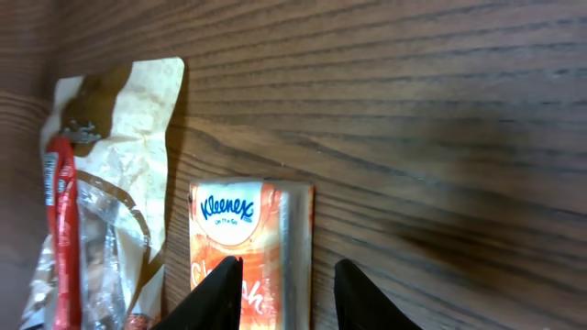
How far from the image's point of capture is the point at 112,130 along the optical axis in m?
0.170

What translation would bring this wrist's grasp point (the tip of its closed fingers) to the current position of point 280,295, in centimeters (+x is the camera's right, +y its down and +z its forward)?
(-0.4, 1.5, 1.8)

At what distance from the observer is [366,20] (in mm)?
115

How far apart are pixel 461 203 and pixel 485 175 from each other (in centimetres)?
1.2

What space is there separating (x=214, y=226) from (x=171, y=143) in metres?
0.076

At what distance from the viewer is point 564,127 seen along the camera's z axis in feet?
0.284

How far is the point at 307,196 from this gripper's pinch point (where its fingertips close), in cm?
3.7

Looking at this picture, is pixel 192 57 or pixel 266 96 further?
pixel 192 57

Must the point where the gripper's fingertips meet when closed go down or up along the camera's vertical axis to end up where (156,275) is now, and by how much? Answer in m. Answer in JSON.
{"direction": "down", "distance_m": 0.034}

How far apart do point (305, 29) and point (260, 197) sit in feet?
0.244

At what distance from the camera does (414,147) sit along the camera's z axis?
10.8cm

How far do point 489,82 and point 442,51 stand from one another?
0.060 feet

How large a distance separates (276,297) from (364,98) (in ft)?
0.275

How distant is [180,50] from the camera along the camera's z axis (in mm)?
168

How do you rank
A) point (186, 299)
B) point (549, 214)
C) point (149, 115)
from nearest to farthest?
point (186, 299), point (549, 214), point (149, 115)

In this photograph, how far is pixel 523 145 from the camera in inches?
3.61

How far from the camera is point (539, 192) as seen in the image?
0.090m

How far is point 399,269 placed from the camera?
0.112 metres

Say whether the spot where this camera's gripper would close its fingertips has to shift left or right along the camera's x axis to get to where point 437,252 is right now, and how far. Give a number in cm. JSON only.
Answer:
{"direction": "right", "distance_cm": 5.2}

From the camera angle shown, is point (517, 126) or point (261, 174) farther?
point (261, 174)

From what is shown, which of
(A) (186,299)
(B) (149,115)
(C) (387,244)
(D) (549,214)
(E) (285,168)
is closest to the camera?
(A) (186,299)

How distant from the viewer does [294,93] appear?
0.132m

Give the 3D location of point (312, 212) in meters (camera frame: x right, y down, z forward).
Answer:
(0.009, 0.021, 0.130)

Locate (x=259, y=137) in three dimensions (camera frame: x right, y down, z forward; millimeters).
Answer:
(-15, -13, 143)

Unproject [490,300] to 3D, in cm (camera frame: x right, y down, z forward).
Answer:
(6.6, 4.5, 9.8)

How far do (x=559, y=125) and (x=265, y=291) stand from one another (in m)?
0.111

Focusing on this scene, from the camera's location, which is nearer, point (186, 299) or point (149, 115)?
point (186, 299)
